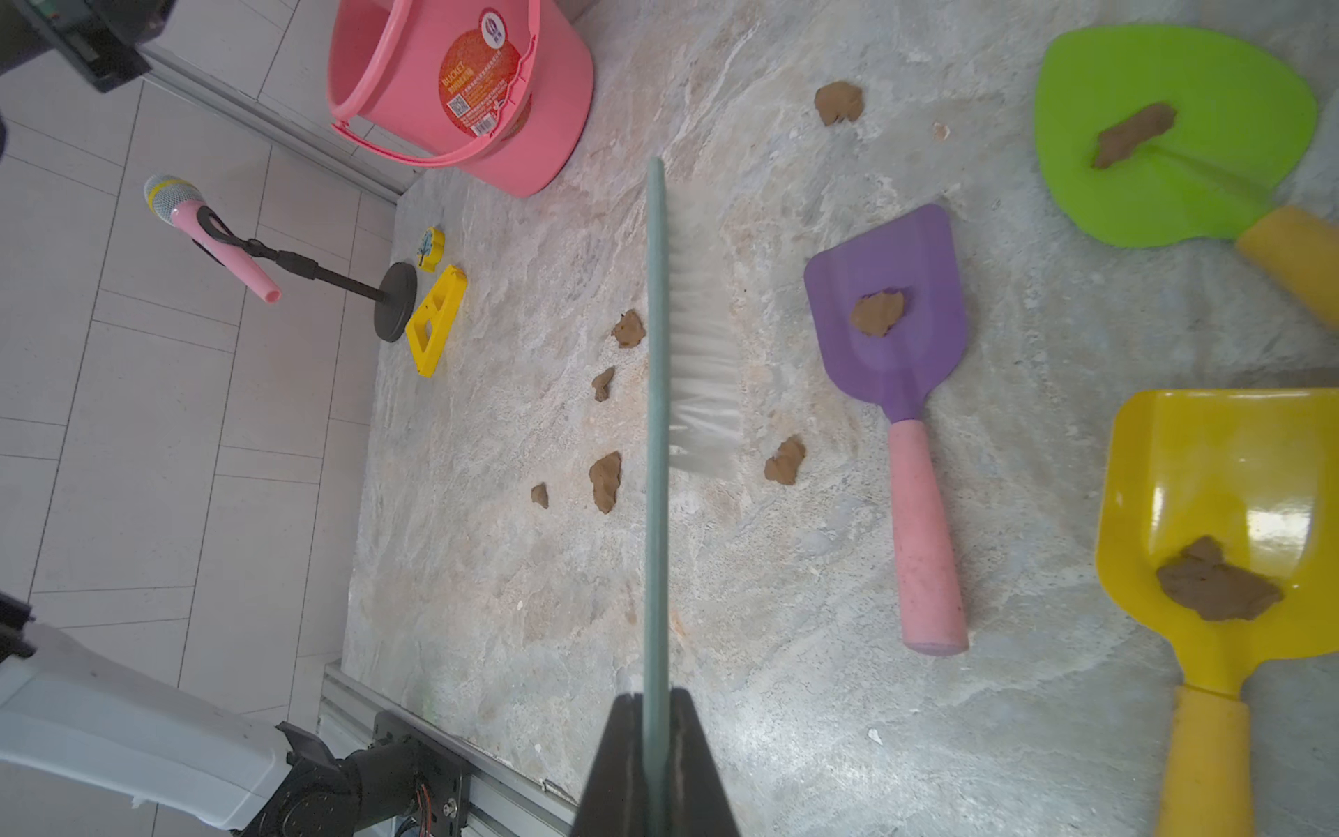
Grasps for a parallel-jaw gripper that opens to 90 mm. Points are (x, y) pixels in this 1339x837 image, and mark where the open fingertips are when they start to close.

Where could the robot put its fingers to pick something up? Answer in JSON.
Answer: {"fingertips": [[819, 383], [986, 308]]}

